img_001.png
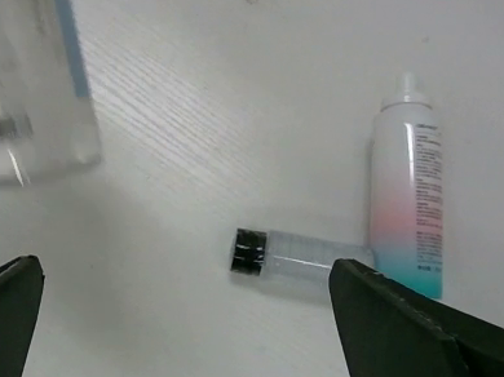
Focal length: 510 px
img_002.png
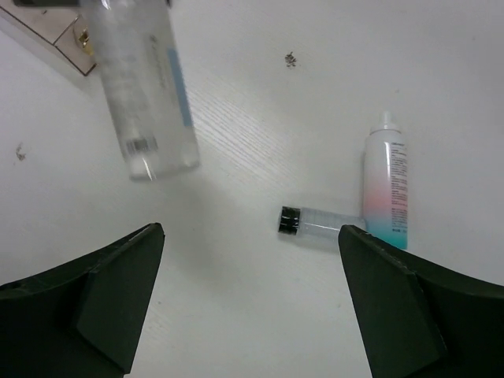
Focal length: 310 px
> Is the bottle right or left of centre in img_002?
Right
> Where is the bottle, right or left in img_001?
Right
